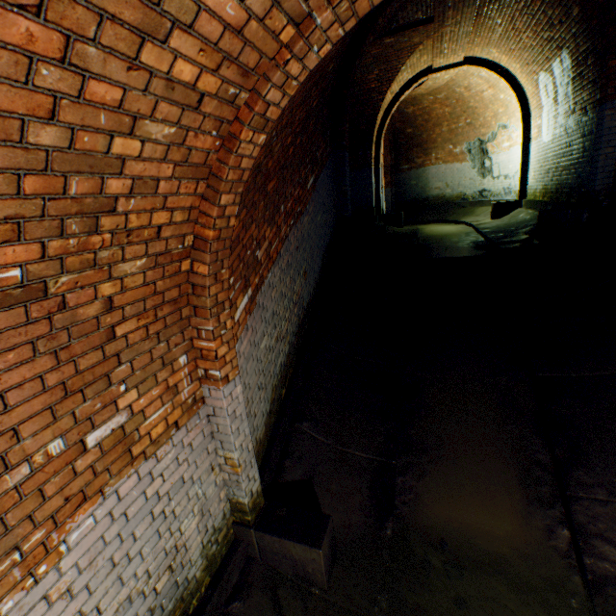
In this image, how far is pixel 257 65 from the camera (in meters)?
1.56

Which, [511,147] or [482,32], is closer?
[482,32]

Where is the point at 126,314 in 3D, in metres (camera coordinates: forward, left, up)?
(1.84, 1.08, -0.04)

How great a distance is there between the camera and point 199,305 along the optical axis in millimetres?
2326

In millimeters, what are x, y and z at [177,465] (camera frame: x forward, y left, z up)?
(2395, 1014, -1223)

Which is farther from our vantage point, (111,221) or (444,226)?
(444,226)

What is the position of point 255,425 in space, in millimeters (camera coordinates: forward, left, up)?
(3498, 596, -1339)

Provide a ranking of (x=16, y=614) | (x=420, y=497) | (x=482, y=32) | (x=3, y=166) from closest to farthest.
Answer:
(x=3, y=166)
(x=16, y=614)
(x=420, y=497)
(x=482, y=32)

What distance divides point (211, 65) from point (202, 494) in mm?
3031

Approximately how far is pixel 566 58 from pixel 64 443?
31.9ft

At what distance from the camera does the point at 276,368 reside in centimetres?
398

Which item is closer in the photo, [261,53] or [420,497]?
[261,53]

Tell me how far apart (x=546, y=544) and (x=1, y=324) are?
14.9ft

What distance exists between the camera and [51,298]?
1.40 m

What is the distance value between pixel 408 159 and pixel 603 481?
558 inches

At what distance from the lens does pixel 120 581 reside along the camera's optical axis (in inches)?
77.4

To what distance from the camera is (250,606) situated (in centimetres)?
282

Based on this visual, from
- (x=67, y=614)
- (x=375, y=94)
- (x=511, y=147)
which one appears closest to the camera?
(x=67, y=614)

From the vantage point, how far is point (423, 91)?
1121 centimetres

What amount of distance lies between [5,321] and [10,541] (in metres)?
1.04

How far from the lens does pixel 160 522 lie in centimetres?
225

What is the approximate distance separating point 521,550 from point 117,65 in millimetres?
4629

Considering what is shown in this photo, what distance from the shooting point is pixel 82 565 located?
174 cm
